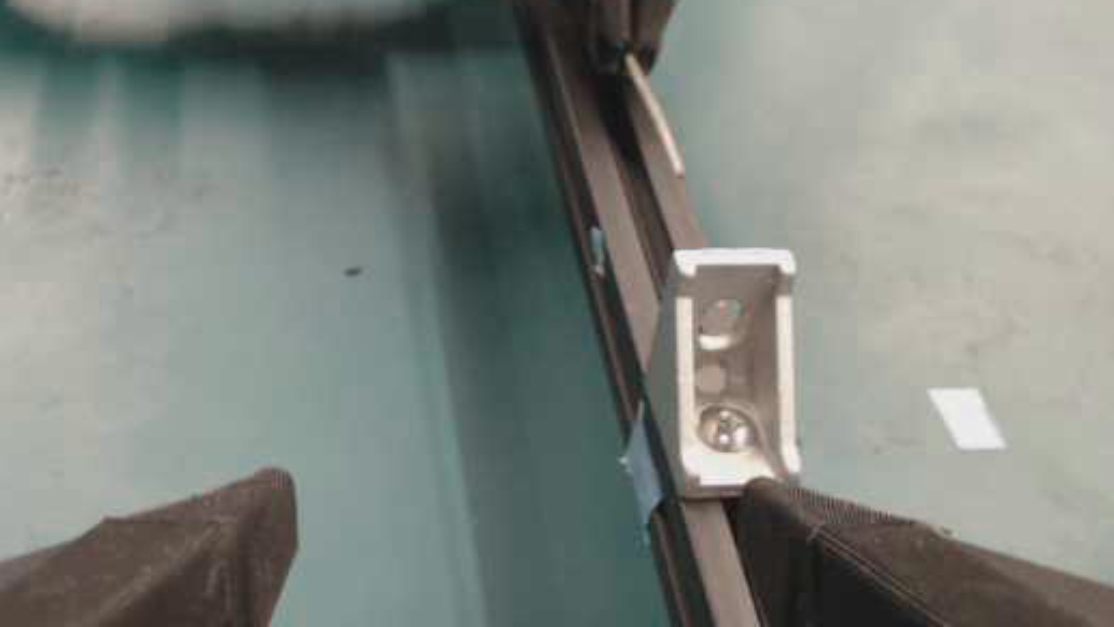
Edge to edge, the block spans 0.9 inches.
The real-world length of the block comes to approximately 1.5 inches.
